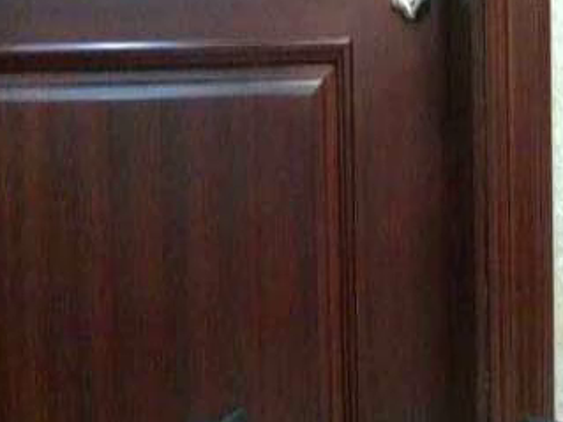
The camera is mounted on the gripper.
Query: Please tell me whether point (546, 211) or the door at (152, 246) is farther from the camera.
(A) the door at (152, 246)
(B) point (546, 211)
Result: A
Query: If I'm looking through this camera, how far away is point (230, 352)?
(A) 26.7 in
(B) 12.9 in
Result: A
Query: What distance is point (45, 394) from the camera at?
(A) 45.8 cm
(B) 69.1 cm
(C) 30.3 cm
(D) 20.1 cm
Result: B
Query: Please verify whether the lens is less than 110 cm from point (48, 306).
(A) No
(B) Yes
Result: B
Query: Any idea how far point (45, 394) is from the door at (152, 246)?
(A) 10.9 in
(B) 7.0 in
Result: B
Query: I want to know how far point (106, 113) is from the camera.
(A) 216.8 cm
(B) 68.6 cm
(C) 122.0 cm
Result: B
